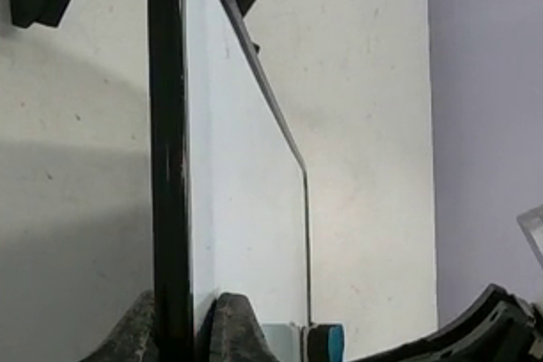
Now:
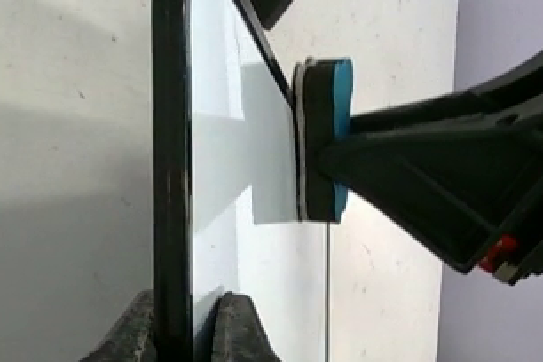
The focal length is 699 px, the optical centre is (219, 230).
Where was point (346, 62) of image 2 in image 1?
moved
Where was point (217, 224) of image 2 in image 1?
moved
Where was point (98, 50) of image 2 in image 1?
[63, 131]
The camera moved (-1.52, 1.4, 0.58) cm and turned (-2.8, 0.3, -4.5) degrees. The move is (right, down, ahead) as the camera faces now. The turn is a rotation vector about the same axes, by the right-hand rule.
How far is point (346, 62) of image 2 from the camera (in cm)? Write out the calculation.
In image 1: it moved, so can't triangulate
Estimated depth: about 29.9 cm
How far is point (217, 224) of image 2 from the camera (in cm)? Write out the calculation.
In image 1: it moved, so can't triangulate
Estimated depth: about 13.9 cm
